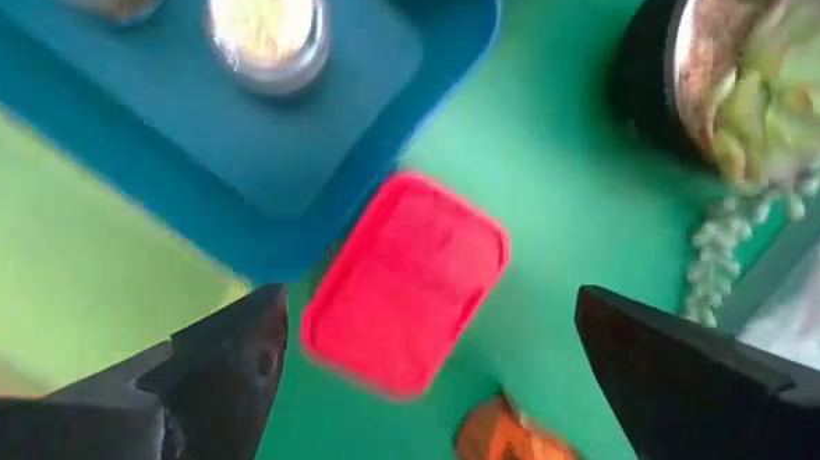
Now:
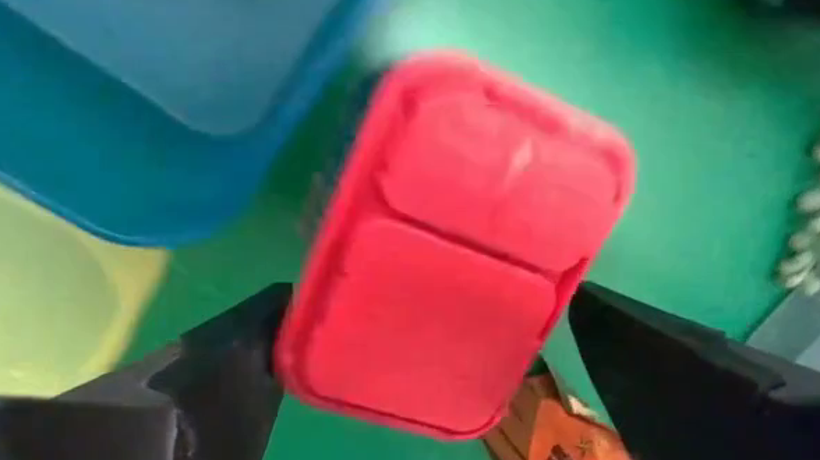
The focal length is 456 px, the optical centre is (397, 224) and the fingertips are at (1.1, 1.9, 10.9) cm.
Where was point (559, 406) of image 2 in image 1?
[510, 419]
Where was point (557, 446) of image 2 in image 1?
[507, 450]
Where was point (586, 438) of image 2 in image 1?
[527, 442]
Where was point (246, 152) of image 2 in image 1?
[308, 225]
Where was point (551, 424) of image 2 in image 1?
[504, 434]
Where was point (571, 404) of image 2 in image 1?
[519, 417]
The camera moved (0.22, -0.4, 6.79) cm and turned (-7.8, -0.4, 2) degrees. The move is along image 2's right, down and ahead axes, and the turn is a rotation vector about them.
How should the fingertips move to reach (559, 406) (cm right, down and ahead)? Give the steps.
Same point in image 1: (510, 419)
Lens distortion: small
Without the rotation = (510, 419) rotated by (7.8, 0.4, -2) degrees = (513, 346)
Disparity in y = 346 - 406 = -60 px
Pixels from centre = 346 - 224 = 122 px
Depth = (focal length * move down - pixels from centre * move ahead) / disparity = (456 * (-0.4) - 122 * 6.79) / (-60) = (-182.4 - 828.38) / (-60) = -1010.78 / (-60) = 16.8 cm
Right of the camera: about 6.1 cm
Down from the camera: about 6.8 cm
From the fingertips = (right, down, depth) - fingertips = (6.1, 6.8, 16.8) - (1.1, 1.9, 10.9) = (5.0, 4.9, 5.9) cm
Between the fingers? no
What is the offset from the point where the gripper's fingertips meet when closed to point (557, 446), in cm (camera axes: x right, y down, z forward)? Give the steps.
Same point in image 1: (507, 450)
Lens distortion: small
Without the rotation = (507, 450) rotated by (7.8, 0.4, -2) degrees = (511, 374)
Disparity in y = 374 - 446 = -72 px
Pixels from centre = 374 - 224 = 150 px
Depth = (focal length * move down - pixels from centre * move ahead) / disparity = (456 * (-0.4) - 150 * 6.79) / (-72) = (-182.4 - 1018.5) / (-72) = -1200.9 / (-72) = 16.7 cm
Right of the camera = (x - centre x) * depth / focal length = (557 - 397) * 16.7 / 456 = 5.9 cm
Down from the camera = (y - centre y) * depth / focal length = (446 - 224) * 16.7 / 456 = 8.1 cm
From the fingertips = (right, down, depth) - fingertips = (5.9, 8.1, 16.7) - (1.1, 1.9, 10.9) = (4.8, 6.2, 5.8) cm
Between the fingers? no
